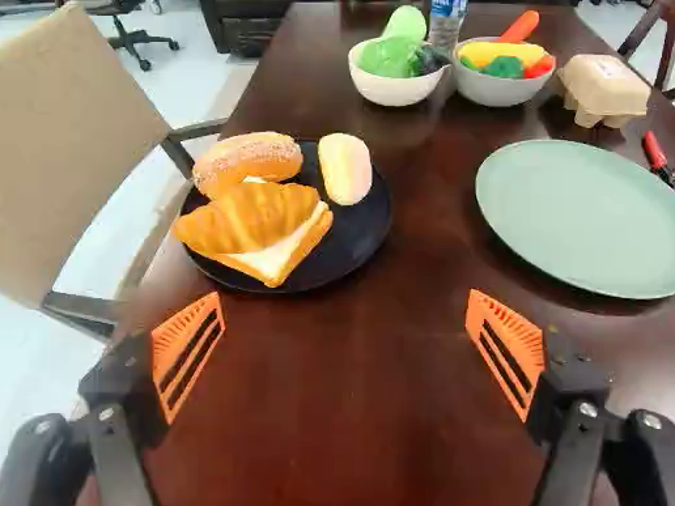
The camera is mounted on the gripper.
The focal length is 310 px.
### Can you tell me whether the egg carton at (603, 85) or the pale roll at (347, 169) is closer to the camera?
Checking the egg carton at (603, 85) against the pale roll at (347, 169), the one with less depth is the pale roll.

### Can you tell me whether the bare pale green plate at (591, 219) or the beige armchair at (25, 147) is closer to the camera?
Checking the bare pale green plate at (591, 219) against the beige armchair at (25, 147), the one with less depth is the bare pale green plate.

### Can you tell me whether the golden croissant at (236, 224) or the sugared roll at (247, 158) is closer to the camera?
Checking the golden croissant at (236, 224) against the sugared roll at (247, 158), the one with less depth is the golden croissant.

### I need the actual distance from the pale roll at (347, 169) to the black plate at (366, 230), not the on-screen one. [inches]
Between the pale roll at (347, 169) and the black plate at (366, 230), the distance is 3.0 inches.

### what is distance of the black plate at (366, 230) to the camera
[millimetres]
The estimated depth of the black plate at (366, 230) from the camera is 363 millimetres.

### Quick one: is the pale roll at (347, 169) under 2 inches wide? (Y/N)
N.

